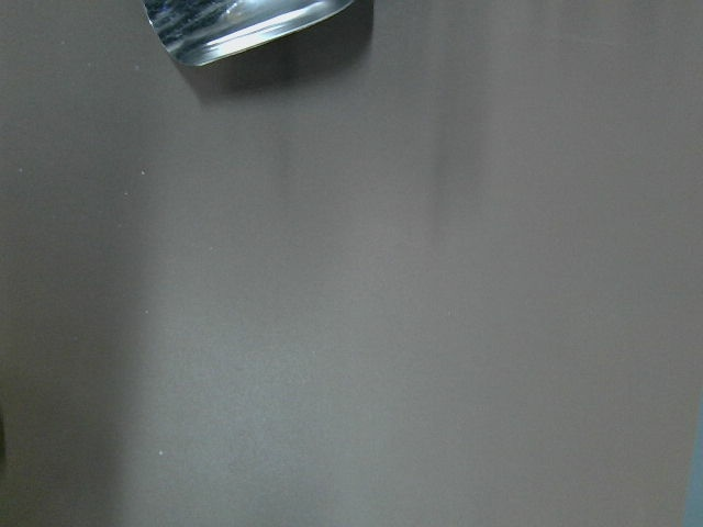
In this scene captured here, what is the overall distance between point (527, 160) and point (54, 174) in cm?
30.0

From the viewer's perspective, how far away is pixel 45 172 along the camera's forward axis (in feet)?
0.997

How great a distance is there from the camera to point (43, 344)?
31.4cm

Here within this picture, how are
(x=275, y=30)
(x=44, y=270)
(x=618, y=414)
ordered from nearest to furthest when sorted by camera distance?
1. (x=275, y=30)
2. (x=44, y=270)
3. (x=618, y=414)

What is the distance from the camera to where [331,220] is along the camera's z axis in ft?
1.081

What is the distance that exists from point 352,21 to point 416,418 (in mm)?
265

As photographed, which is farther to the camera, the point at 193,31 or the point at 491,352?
the point at 491,352

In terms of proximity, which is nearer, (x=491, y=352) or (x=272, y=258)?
(x=272, y=258)

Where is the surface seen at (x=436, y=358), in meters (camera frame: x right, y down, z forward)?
(0.057, 0.066, 0.349)

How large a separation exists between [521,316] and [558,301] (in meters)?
0.029

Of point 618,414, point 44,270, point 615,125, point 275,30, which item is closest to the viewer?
point 275,30

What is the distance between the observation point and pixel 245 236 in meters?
0.323

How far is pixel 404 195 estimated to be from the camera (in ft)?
1.097

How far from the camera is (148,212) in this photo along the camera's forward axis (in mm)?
314

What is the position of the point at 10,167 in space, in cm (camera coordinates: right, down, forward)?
(-20.4, -5.6, 30.1)

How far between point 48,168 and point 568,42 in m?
0.340

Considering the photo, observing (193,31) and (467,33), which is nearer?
(193,31)

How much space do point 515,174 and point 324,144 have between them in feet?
0.428

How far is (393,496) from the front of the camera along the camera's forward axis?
1.163ft

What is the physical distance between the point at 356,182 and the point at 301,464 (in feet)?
0.633

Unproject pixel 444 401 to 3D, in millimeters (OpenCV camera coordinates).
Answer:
(63, 97, 353)

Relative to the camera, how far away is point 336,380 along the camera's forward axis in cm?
34.1

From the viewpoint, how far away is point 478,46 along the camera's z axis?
13.04 inches
